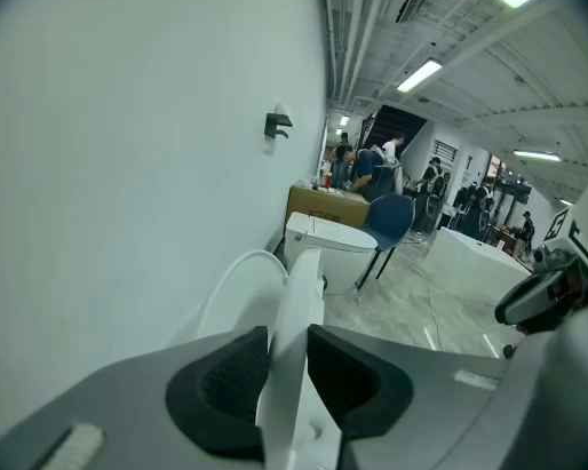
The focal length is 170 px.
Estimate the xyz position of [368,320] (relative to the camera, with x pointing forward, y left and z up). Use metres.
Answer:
(1.106, -0.538, -0.606)

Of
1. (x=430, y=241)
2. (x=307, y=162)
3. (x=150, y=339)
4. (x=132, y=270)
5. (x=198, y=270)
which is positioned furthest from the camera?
(x=430, y=241)

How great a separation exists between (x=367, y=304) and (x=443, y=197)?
3661 mm

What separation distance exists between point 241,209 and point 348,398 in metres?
0.71

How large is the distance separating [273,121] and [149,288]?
785 millimetres

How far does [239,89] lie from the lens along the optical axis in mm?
435

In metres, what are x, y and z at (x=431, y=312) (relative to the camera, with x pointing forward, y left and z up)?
(1.231, -1.226, -0.675)

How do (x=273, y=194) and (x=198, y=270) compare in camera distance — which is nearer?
(x=198, y=270)

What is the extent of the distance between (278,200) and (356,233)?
0.64 meters

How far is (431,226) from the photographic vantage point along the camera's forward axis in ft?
10.87

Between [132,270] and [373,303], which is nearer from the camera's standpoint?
[132,270]

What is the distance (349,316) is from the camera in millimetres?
1123

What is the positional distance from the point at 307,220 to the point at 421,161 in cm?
397.2

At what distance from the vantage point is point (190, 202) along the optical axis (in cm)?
38.4

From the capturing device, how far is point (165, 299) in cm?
34.5

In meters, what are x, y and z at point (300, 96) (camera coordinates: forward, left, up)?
(1.147, -0.058, 1.073)

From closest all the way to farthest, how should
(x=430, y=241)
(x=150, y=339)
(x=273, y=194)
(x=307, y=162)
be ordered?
(x=150, y=339)
(x=273, y=194)
(x=307, y=162)
(x=430, y=241)

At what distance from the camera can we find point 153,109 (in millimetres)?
210

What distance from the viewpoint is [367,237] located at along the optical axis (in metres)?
1.26

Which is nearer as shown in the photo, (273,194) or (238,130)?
(238,130)

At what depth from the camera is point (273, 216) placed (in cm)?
129.7

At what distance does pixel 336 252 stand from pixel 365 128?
453.1 centimetres

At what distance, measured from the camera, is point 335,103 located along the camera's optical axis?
3.54 m
